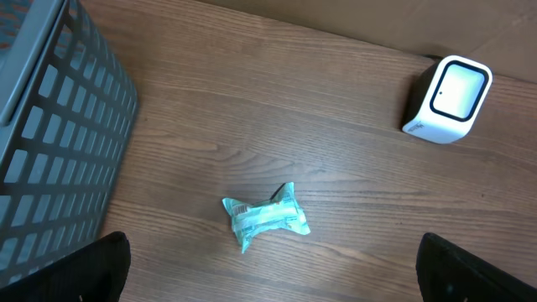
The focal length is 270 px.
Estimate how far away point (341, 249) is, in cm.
45.0
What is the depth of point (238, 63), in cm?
48.5
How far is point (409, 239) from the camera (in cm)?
46.0
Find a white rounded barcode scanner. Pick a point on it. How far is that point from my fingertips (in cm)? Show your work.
Where the fingertips would meet: pixel (267, 248), depth ≈ 9.5 cm
White rounded barcode scanner: pixel (450, 89), depth ≈ 42.4 cm
Ahead = object depth - fingertip depth = 42.4 - 9.5 = 32.9 cm
Right of the fingertips ≈ 28.4 cm
Down from the fingertips ≈ -13.2 cm
Total distance = √(ahead² + right² + down²) = √(32.9² + 28.4² + (-13.2)²) = 45.4 cm
